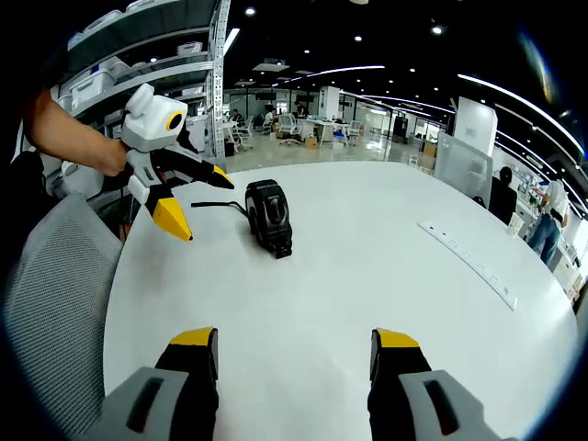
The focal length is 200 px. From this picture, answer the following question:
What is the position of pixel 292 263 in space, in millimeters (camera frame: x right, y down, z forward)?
(-5, 36, 240)

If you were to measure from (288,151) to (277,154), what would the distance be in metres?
0.34

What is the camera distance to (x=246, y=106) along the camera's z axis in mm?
4487

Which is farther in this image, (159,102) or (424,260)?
(424,260)

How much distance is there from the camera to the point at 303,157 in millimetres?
3087

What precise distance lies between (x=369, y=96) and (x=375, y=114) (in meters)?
0.70

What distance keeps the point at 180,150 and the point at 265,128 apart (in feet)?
17.29

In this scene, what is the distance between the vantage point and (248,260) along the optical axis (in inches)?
9.43

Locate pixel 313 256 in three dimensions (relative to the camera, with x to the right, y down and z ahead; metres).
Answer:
(0.023, 0.029, 0.251)

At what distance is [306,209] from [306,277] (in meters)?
0.16

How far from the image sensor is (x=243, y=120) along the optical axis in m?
4.46

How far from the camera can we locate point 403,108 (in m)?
4.22

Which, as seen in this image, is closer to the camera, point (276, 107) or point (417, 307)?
point (417, 307)

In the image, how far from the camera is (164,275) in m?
0.20

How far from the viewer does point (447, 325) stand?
0.16 meters

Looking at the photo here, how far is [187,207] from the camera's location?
1.142ft

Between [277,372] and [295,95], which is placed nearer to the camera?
[277,372]

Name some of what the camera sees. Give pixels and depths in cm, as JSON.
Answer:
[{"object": "tape measure", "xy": [269, 216], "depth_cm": 24.7}]
